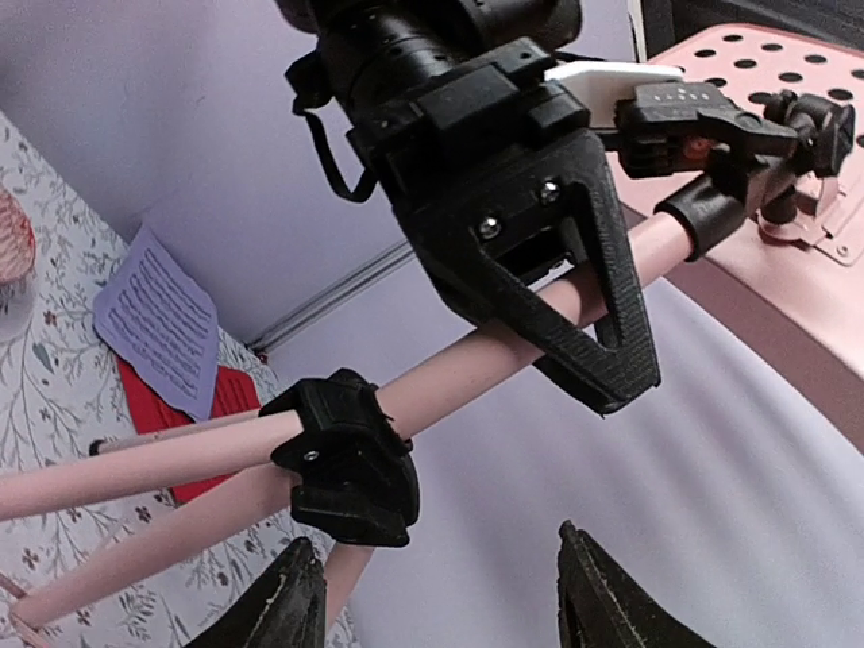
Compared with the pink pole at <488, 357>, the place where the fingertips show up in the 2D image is lower.
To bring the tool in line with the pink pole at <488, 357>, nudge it right.
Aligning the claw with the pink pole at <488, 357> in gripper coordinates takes 15 millimeters right and 20 millimeters up.
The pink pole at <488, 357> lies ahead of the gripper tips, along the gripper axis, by 55 millimeters.
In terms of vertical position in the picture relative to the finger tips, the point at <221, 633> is further down.
